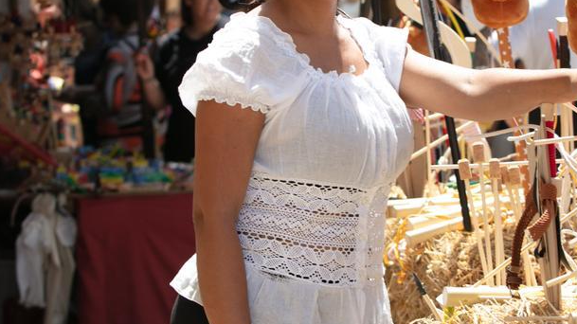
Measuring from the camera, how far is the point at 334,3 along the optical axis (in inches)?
89.3

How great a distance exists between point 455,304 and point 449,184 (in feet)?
5.10

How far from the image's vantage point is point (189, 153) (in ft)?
20.7

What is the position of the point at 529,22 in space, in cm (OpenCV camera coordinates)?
(93, -54, 483)

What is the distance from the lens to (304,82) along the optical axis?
82.8 inches

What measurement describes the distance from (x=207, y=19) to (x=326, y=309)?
4243 mm

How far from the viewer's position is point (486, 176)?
3.31m

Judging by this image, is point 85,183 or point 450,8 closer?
point 450,8

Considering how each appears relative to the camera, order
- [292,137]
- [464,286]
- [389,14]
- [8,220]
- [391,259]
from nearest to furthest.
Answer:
1. [292,137]
2. [464,286]
3. [391,259]
4. [8,220]
5. [389,14]

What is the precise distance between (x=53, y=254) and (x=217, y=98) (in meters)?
3.44

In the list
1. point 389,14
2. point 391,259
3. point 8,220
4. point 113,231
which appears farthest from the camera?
point 389,14

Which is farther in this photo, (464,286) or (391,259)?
(391,259)

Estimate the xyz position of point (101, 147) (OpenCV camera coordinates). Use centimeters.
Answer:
(-99, -8, 690)

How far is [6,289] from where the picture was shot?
20.1 feet

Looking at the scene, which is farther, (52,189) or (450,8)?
(52,189)

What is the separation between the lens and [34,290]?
547cm

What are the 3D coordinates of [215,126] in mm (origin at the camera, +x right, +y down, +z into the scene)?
(-117, -57, 2060)

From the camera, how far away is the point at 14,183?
6.41 m

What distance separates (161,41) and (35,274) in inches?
80.6

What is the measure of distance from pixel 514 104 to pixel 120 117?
4.99 metres

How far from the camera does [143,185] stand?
210 inches

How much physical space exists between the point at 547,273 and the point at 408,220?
1.20m

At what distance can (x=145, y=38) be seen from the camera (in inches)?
291
